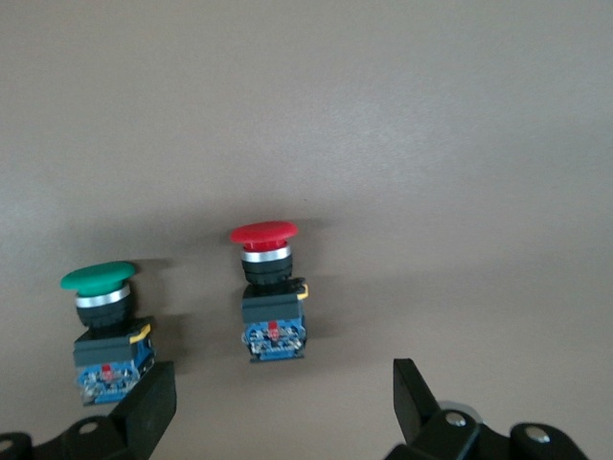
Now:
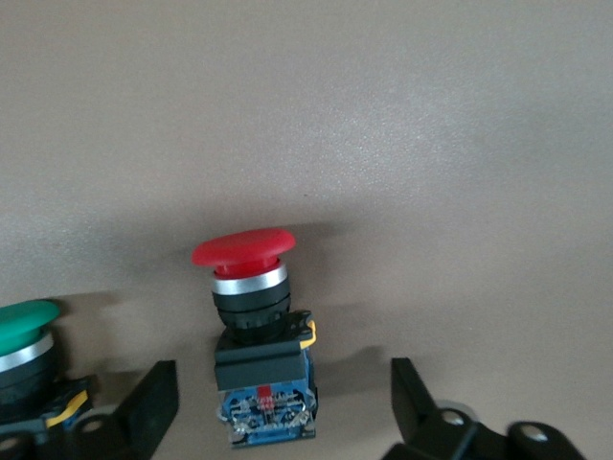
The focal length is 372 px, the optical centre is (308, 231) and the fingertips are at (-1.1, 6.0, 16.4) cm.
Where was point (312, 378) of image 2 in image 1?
[304, 321]
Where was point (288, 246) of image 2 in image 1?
[293, 233]
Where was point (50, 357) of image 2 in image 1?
[128, 300]
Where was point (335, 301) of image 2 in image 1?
[322, 272]
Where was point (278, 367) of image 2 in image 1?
[282, 310]
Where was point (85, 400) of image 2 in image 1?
[149, 330]
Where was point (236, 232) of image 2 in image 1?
[257, 222]
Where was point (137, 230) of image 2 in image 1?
[188, 217]
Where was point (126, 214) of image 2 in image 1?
[181, 205]
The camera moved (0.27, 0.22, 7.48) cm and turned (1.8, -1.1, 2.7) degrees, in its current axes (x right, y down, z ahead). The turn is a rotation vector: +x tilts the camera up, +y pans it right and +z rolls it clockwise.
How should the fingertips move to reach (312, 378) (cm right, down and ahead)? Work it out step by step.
In image 1: (304, 321)
Lens distortion: small
Corrected for the turn = (304, 321) rotated by (-1.8, 1.1, -2.7) degrees = (316, 333)
Shift in y = 333 - 378 = -45 px
Pixels from centre = 333 - 231 = 102 px
Depth = (focal length * move down - pixels from centre * move ahead) / shift = (372 * 0.22 - 102 * 7.48) / (-45) = (81.84 - 762.96) / (-45) = -681.12 / (-45) = 15.1 cm
Right of the camera = (x - centre x) * depth / focal length = (312 - 308) * 15.1 / 372 = 0.2 cm
Down from the camera = (y - centre y) * depth / focal length = (378 - 231) * 15.1 / 372 = 6.0 cm
From the fingertips = (right, down, depth) - fingertips = (0.2, 6.0, 15.1) - (-1.1, 6.0, 16.4) = (1.3, 0.0, -1.3) cm
Between the fingers? yes
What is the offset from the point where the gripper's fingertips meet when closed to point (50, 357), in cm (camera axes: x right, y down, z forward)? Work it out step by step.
In image 1: (128, 300)
Lens distortion: small
Corrected for the turn = (128, 300) rotated by (-1.8, 1.1, -2.7) degrees = (139, 320)
Shift in x = 139 - 50 = 89 px
Pixels from centre = 139 - 308 = -169 px
Depth = (focal length * move right - pixels from centre * move ahead) / shift = (372 * 0.27 - (-169) * 7.48) / 89 = (100.44 - (-1264.12)) / 89 = 1364.56 / 89 = 15.3 cm
Right of the camera ≈ -10.8 cm
Down from the camera ≈ 5.3 cm
From the fingertips = (right, down, depth) - fingertips = (-10.8, 5.3, 15.3) - (-1.1, 6.0, 16.4) = (-9.7, -0.7, -1.1) cm
Between the fingers? no
